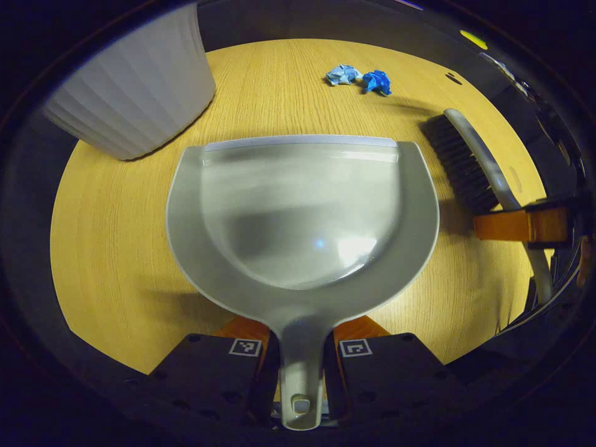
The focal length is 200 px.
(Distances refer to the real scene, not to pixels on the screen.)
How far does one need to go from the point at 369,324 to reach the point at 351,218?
0.277 feet

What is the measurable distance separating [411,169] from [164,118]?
0.221 meters

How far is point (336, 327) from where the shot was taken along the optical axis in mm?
91

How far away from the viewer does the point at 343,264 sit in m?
0.135

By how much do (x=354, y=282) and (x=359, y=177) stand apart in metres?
0.089

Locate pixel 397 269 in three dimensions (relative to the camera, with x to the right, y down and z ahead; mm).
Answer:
(66, 34, 116)

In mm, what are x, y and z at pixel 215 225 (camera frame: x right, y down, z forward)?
(-63, 1, 141)

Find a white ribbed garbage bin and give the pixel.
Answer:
[135, 87]

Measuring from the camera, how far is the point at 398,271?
0.114 m

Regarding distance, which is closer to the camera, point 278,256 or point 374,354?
point 374,354

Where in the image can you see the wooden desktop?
(113, 248)

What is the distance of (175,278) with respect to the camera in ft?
0.461

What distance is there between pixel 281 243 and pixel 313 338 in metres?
0.077

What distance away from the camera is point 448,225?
15.0 centimetres

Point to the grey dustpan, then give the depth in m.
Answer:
[300, 211], 0.143 m

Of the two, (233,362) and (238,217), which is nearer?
(233,362)

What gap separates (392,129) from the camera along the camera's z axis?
0.169m

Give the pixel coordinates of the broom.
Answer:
(470, 165)

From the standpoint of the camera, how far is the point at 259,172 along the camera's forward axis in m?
0.146

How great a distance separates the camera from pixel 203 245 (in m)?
0.129
